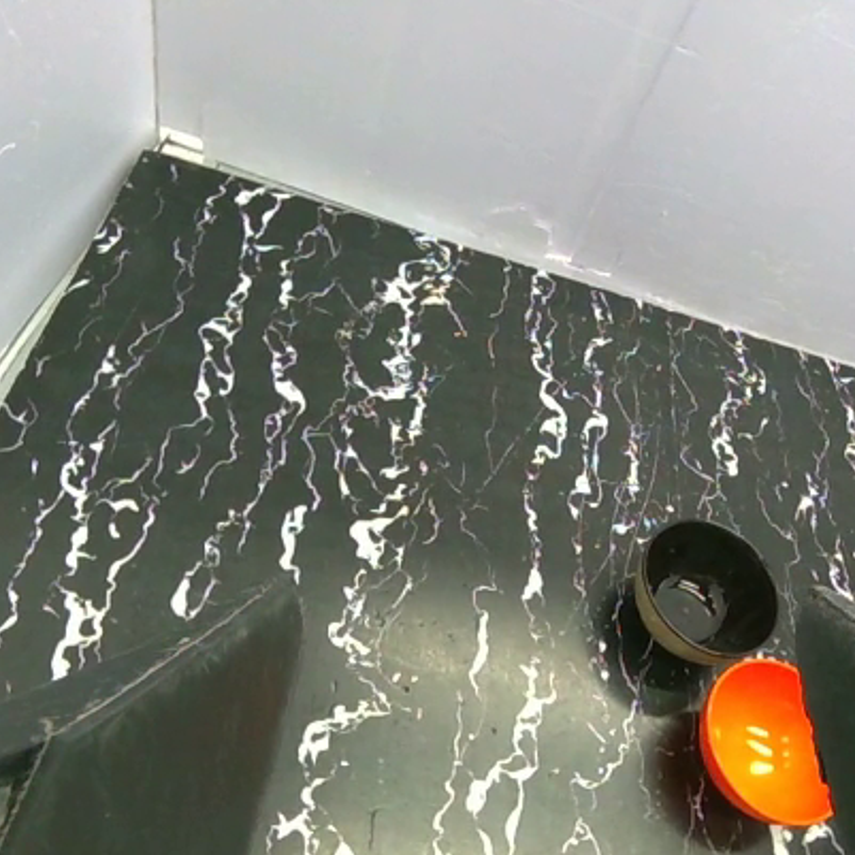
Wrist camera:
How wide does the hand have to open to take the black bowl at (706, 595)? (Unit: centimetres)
Approximately 10.5 cm.
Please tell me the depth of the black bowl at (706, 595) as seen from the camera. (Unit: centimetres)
I'd say 65.2 cm.
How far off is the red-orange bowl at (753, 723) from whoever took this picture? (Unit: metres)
Roughly 0.591 m from the viewpoint.
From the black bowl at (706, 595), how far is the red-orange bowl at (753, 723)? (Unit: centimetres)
It's about 10.5 cm.
